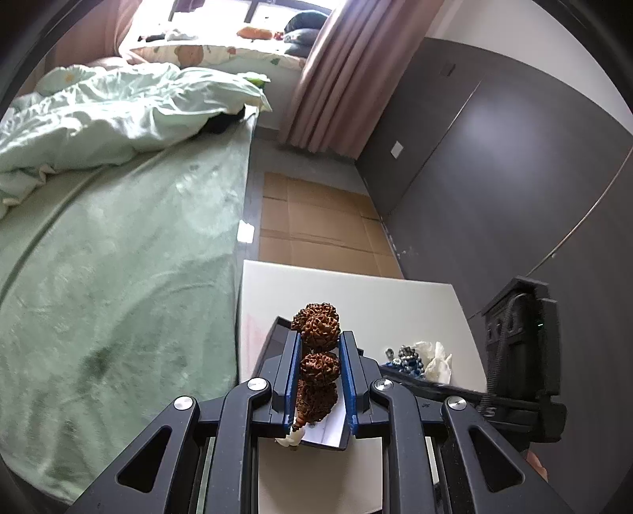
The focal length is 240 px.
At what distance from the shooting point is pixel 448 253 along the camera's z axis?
0.892 metres

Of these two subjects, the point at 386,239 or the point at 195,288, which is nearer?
the point at 195,288

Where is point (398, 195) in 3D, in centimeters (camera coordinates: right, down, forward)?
(43.9, -43.5, 122.8)

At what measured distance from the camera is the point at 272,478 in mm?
186

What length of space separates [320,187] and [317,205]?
7.61 inches

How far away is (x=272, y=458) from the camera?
7.94 inches

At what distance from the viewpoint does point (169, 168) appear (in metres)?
0.394

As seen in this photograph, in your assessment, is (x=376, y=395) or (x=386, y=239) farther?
(x=386, y=239)

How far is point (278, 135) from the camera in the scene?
55.10 inches

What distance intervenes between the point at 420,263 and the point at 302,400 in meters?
1.049

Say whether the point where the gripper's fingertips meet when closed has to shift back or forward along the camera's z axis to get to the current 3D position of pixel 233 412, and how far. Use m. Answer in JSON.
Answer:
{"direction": "back", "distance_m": 0.069}

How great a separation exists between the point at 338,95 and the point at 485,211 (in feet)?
3.532

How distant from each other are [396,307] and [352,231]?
34.06 inches

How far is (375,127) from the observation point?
1434 mm

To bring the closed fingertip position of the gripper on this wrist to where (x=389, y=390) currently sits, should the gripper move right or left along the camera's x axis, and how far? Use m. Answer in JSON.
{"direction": "right", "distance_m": 0.025}

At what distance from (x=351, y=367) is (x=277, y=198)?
1.168 m

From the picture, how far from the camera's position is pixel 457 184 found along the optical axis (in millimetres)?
852

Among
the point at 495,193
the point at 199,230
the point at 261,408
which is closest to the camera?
the point at 261,408

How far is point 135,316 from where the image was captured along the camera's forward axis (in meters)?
0.227

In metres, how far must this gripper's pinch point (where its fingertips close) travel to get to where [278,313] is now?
0.189

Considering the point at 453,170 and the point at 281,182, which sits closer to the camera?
the point at 453,170

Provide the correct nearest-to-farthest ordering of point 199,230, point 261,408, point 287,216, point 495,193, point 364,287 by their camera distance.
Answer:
point 261,408 → point 199,230 → point 364,287 → point 495,193 → point 287,216

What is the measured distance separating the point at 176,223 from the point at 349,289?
0.972ft

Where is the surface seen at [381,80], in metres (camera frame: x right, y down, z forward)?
(0.390, -1.204, 1.114)

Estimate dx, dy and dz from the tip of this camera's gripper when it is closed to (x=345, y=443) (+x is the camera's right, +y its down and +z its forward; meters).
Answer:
(0.026, 0.125, 0.059)

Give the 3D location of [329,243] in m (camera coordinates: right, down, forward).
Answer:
(0.049, -0.141, 1.097)

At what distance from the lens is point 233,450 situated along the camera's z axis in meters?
0.047
